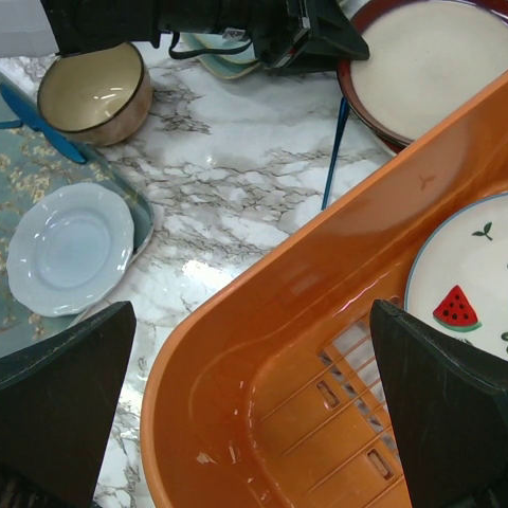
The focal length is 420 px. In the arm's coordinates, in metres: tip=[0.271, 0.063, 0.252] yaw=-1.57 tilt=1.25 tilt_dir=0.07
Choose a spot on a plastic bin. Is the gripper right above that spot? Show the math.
Plastic bin: at (266, 413)
Spot straight below the gripper: (314, 372)
Offset right in the picture ≈ -0.042 m
Offset up in the picture ≈ -0.032 m
Picture right, in the arm's axes = (cos(yaw), sin(yaw)) = (cos(-1.57), sin(-1.57)) = (0.001, -1.000)
Picture up, in the arm's axes = (-sin(yaw), cos(yaw)) = (1.000, 0.001)
Move = offset right × picture right + offset up × picture up = -0.042 × (0.001, -1.000) + (-0.032) × (1.000, 0.001) = (-0.032, 0.042) m
New position = tip + move = (0.271, 0.063) + (-0.032, 0.042) = (0.239, 0.105) m
Length of the move = √((-0.032)² + 0.042²) = 0.053 m
Lined up (within 0.02 m)? 0.053 ≥ 0.02, so no
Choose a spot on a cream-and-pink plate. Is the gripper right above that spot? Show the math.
Cream-and-pink plate: at (505, 277)
Spot straight below the gripper: (314, 372)
Offset right in the picture ≈ 0.158 m
Offset up in the picture ≈ 0.066 m
Picture right, in the arm's axes = (cos(yaw), sin(yaw)) = (cos(-1.57), sin(-1.57)) = (0.001, -1.000)
Picture up, in the arm's axes = (-sin(yaw), cos(yaw)) = (1.000, 0.001)
Move = offset right × picture right + offset up × picture up = 0.158 × (0.001, -1.000) + 0.066 × (1.000, 0.001) = (0.066, -0.158) m
New position = tip + move = (0.271, 0.063) + (0.066, -0.158) = (0.337, -0.095) m
Length of the move = √(0.066² + (-0.158)²) = 0.171 m
Lined up (within 0.02 m)? 0.171 ≥ 0.02, so no
